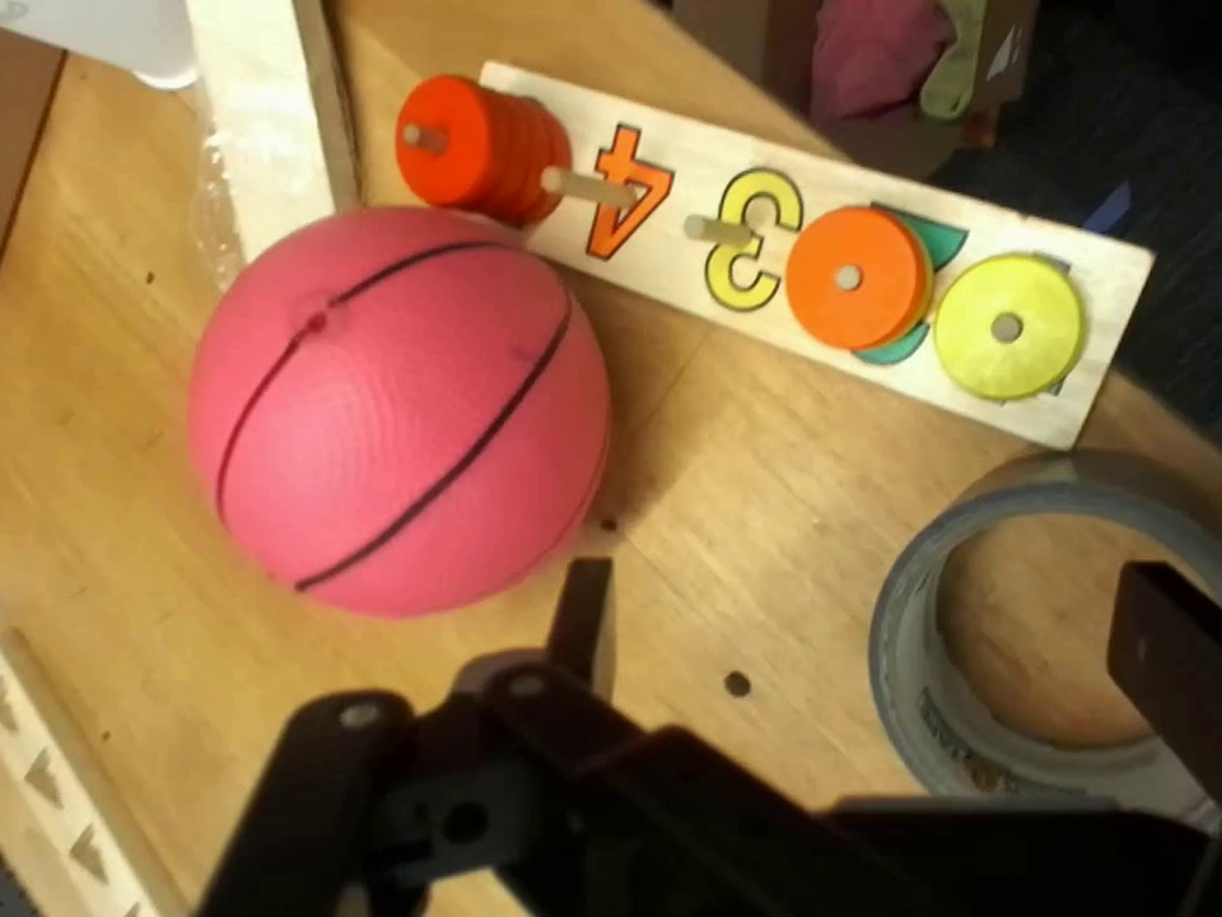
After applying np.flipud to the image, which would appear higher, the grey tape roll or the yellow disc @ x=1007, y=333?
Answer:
The grey tape roll.
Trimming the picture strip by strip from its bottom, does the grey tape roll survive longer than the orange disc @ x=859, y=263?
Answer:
No.
